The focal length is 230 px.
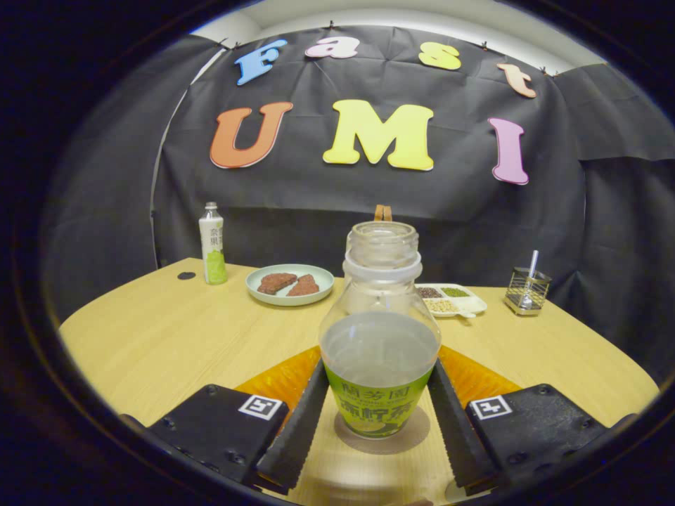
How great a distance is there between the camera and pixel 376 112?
603 mm

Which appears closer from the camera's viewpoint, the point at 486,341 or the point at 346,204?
the point at 486,341

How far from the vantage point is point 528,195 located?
1.834 feet

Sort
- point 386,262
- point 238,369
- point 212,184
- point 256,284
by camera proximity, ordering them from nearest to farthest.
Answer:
point 386,262
point 238,369
point 256,284
point 212,184

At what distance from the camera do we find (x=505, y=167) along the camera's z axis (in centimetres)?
55.8

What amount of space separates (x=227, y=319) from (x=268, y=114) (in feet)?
2.452

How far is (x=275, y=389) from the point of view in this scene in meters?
0.089

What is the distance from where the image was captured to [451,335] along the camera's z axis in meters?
0.325

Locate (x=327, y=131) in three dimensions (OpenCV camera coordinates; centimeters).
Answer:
(-5.3, -44.4, 63.0)

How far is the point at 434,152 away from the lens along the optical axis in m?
0.597

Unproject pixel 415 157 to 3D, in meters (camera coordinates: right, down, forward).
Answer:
(0.227, -0.340, 0.609)

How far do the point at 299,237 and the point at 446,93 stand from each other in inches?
31.36

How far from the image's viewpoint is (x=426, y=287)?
52.9cm

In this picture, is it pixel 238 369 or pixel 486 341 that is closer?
pixel 238 369

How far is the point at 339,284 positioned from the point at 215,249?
32.4cm

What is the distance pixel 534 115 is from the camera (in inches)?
18.58

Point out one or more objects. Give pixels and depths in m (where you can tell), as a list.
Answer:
- wooden table (157,337)
- plate (289,284): 0.523 m
- wire holder (526,290)
- round brownish coaster (417,436)
- bottle (380,330): 0.098 m

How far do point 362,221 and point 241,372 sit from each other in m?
0.547
